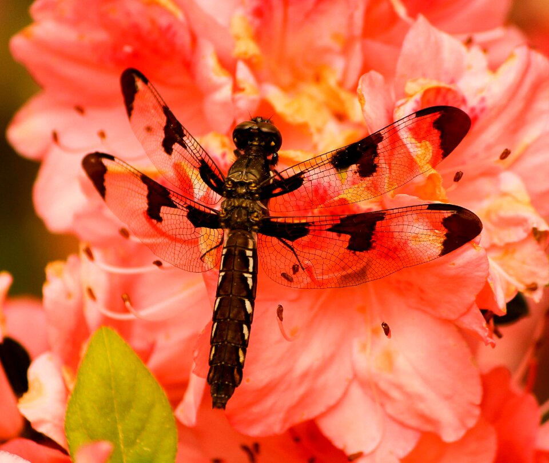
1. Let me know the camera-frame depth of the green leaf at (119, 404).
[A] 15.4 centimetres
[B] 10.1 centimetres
[A]
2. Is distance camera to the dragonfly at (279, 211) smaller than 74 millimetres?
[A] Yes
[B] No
[B]
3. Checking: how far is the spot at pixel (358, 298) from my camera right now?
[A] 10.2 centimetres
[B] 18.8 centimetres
[B]
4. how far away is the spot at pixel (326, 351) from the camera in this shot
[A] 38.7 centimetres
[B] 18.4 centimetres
[B]
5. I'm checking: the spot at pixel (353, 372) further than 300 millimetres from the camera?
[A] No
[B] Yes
[A]
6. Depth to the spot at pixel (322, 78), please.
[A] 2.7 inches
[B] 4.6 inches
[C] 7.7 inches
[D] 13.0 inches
[C]
